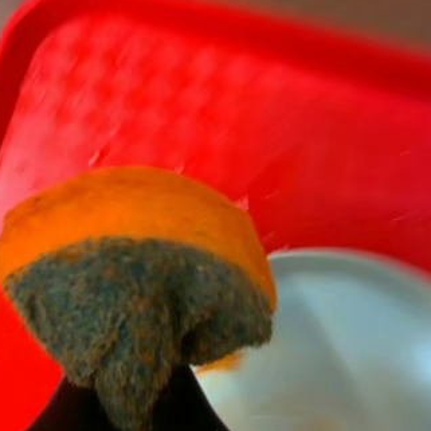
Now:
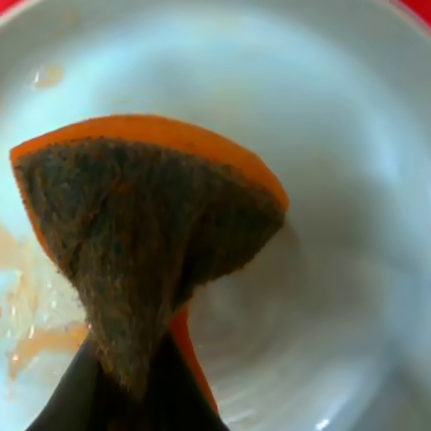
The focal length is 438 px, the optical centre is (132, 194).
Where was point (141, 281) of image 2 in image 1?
moved
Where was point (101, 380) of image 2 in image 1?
on the gripper
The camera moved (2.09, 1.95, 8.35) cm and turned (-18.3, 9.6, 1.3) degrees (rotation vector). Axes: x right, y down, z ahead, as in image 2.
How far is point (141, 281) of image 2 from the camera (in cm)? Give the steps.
Match in image 1: it moved, so can't triangulate
Estimated depth ≈ 8.1 cm
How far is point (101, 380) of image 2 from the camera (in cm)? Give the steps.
Match in image 1: it moves with the camera, so can't triangulate
Estimated depth ≈ 7.4 cm
